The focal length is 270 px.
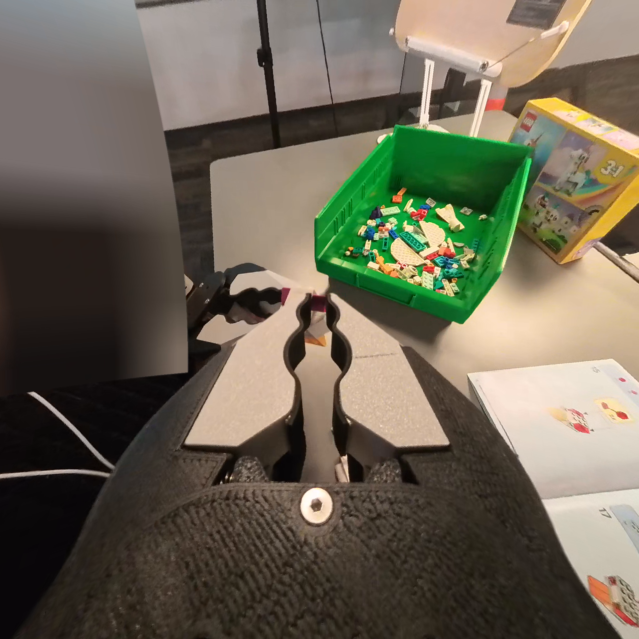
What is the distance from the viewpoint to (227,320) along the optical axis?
0.213 meters

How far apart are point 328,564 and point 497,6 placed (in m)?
0.655

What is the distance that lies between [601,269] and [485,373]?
267 millimetres

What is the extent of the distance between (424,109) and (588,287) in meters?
0.496

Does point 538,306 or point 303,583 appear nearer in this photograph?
point 303,583

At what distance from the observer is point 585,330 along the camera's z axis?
0.337 metres

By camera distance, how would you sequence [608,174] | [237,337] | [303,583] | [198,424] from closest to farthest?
1. [303,583]
2. [198,424]
3. [237,337]
4. [608,174]

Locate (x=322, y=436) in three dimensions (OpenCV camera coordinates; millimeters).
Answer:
(3, 125, 287)

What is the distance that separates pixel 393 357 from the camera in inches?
3.58

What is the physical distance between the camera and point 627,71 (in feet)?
8.354

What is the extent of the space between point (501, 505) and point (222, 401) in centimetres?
6.9

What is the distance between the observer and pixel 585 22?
2353mm

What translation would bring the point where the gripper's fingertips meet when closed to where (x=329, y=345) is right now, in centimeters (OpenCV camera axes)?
(1.3, 4.7, 19.2)

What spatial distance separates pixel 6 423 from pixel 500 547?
268 mm

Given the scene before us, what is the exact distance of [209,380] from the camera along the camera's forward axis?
0.083 metres

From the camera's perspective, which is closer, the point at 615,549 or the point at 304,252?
the point at 615,549

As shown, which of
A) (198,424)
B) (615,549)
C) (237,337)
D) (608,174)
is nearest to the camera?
(198,424)

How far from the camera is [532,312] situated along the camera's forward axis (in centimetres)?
35.5

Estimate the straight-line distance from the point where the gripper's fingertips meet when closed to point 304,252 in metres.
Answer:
0.308

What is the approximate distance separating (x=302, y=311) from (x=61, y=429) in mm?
209

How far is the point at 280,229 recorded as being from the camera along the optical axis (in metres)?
0.482

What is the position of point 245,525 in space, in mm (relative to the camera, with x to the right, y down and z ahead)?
(-13, 36, 47)

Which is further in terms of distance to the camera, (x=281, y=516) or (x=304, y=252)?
(x=304, y=252)

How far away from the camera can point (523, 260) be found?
1.335 feet

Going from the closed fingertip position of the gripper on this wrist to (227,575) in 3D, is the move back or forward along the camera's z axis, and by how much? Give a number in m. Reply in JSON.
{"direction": "back", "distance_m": 0.111}

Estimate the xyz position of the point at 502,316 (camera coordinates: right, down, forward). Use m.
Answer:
(0.243, -0.005, 0.356)

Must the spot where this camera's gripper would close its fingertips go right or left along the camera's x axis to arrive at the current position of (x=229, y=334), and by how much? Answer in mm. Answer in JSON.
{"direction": "left", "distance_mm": 67}
